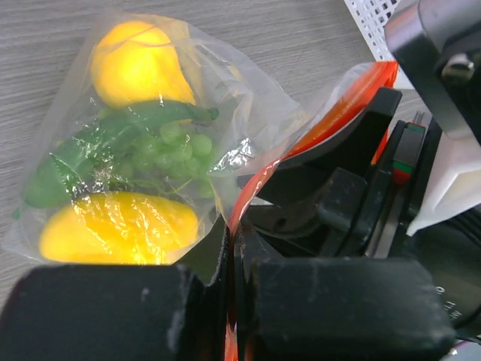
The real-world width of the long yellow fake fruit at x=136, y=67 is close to 0.076 m.
